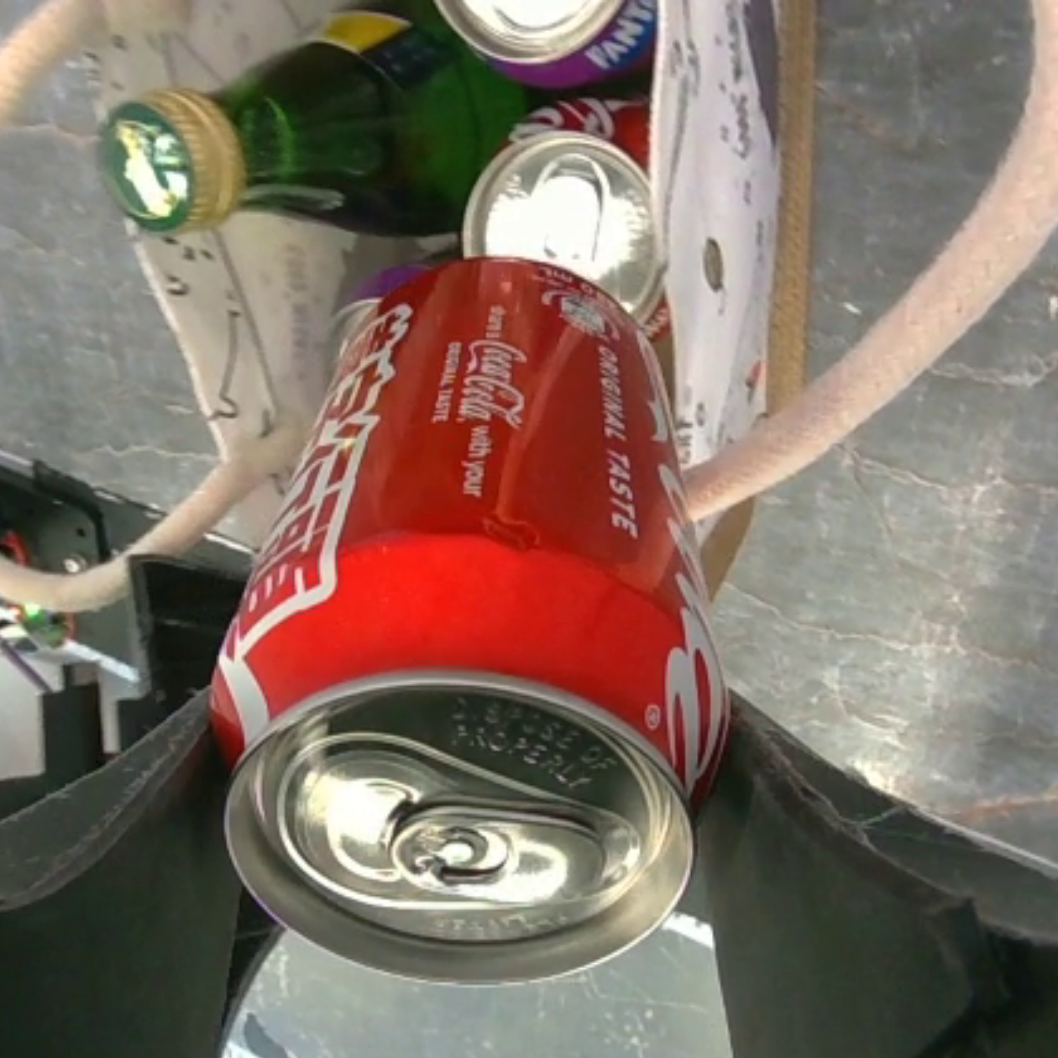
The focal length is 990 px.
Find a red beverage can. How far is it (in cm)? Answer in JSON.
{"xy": [474, 699], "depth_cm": 10.1}
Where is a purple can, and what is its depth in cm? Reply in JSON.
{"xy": [547, 44], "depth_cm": 22.6}
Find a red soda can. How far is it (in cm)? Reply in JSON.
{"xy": [565, 200], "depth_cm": 23.9}
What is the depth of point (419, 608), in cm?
10.4
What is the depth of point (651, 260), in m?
0.237
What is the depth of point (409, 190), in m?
0.261
